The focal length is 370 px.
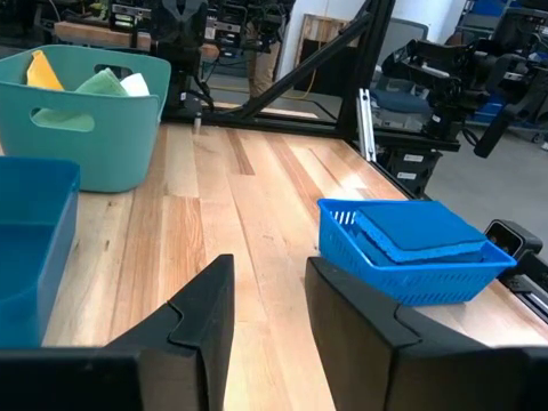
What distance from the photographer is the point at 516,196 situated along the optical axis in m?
3.150

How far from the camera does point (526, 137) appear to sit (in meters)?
5.064

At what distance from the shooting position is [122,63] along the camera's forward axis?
0.583 metres

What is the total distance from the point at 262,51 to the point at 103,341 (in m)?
2.095

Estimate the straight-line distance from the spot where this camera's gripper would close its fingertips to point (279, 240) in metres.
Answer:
0.302

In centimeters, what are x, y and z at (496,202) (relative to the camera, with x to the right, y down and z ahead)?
(167.0, -2.1, 293.8)

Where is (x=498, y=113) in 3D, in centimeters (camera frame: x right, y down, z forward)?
(42.5, -17.5, 74.1)

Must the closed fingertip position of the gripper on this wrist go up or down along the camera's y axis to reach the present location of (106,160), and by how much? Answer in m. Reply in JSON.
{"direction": "up", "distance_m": 0.071}

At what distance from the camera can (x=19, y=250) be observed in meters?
0.306

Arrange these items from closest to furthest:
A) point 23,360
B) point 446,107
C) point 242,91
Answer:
point 23,360, point 446,107, point 242,91

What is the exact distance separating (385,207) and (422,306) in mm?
99

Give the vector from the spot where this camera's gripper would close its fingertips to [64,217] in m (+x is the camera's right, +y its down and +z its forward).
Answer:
(-0.156, -0.011, 0.151)

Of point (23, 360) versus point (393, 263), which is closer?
point (23, 360)

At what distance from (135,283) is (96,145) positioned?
0.169m

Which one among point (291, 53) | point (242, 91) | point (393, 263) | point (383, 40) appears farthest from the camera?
point (291, 53)

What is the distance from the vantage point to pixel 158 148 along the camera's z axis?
569mm

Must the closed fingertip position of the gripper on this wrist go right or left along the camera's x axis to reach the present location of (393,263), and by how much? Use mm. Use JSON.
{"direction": "right", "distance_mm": 99}

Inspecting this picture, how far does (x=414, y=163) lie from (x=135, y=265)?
27.47 inches

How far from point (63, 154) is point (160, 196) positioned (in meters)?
0.117

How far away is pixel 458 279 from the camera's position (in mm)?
338

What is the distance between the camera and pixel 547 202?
10.347ft

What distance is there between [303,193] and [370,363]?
463mm

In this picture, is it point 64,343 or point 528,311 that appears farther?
point 528,311

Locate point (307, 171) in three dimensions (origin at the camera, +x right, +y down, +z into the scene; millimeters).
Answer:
(53, -54, 606)

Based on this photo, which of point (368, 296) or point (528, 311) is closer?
point (368, 296)

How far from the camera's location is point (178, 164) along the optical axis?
533mm

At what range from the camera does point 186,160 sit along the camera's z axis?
0.551 m
